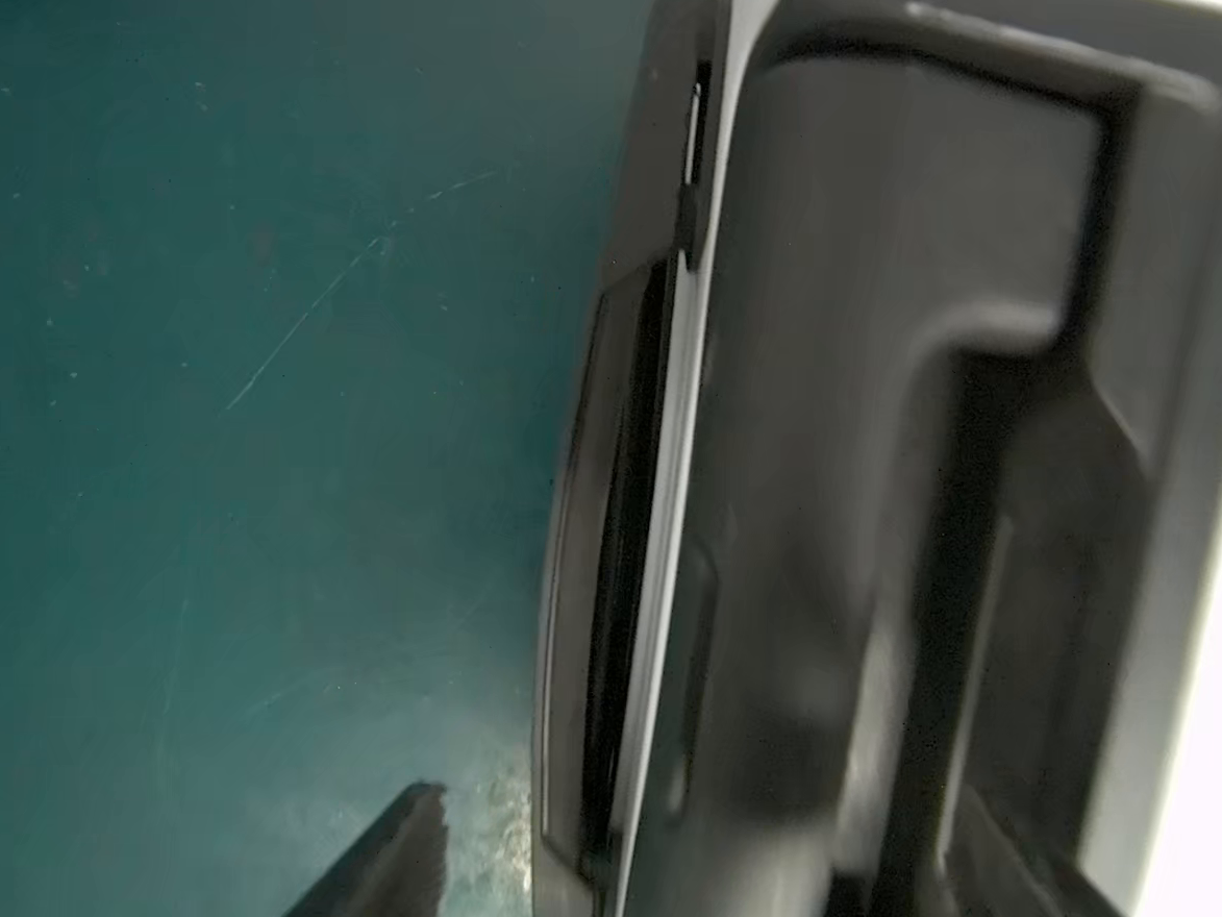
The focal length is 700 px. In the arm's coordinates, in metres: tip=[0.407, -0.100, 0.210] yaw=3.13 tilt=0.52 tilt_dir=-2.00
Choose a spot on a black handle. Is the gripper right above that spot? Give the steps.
Black handle: pixel (961, 265)
Where the gripper would land: (597, 578)
Offset right in the image ≈ 0.027 m
Offset up in the image ≈ 0.070 m
Image right, in the arm's axes = (cos(yaw), sin(yaw)) = (cos(3.13), sin(3.13)) = (-1.000, 0.012)
Image up, in the arm's axes = (-sin(yaw), cos(yaw)) = (-0.012, -1.000)
Move = offset right × image right + offset up × image up = 0.027 × (-1.000, 0.012) + 0.070 × (-0.012, -1.000) = (-0.028, -0.070) m
Target = tip + move = (0.407, -0.100) + (-0.028, -0.070) = (0.379, -0.170) m
Distance to move = √((-0.028)² + (-0.070)²) = 0.075 m
Lined up (within 0.02 m)? 0.075 ≥ 0.02, so no
